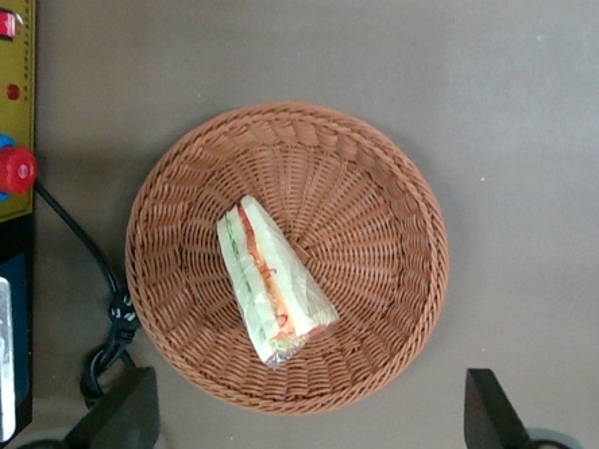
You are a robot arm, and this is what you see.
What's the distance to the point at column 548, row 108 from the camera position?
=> I'd estimate 480 mm.
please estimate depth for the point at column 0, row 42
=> Estimated at 449 mm.
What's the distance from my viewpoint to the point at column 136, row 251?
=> It's 491 mm away.
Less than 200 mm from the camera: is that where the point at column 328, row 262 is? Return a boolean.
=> False
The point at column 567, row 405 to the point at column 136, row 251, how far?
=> They're about 470 mm apart.
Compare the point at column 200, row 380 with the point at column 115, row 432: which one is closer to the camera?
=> The point at column 115, row 432 is nearer.
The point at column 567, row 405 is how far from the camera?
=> 541 mm or so.
